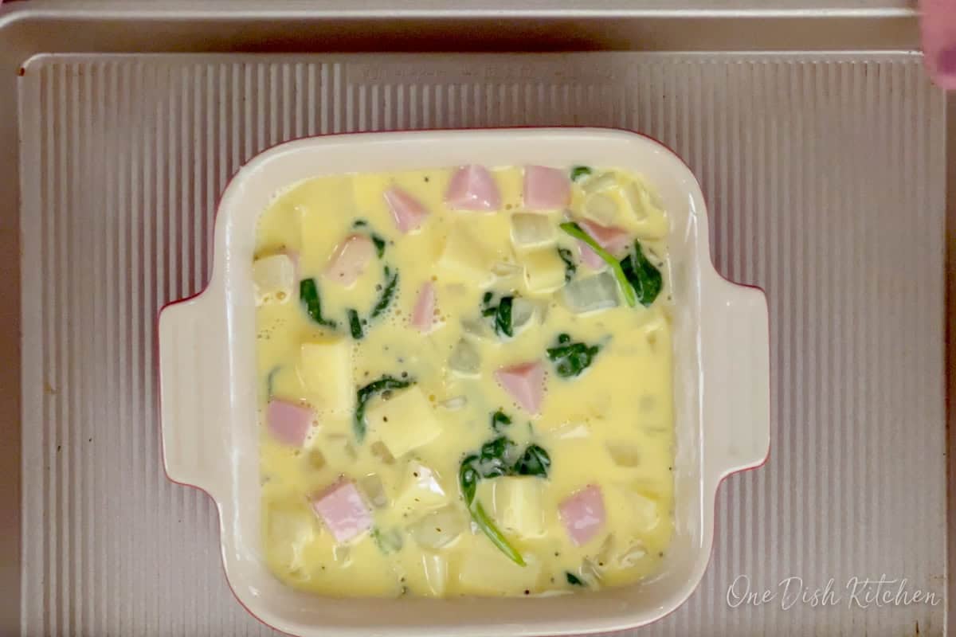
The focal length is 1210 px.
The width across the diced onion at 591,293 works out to 10 mm.
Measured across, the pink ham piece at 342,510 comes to 17 mm.
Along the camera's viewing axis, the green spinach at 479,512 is 362 mm out.
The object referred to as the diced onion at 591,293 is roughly 16 mm long.
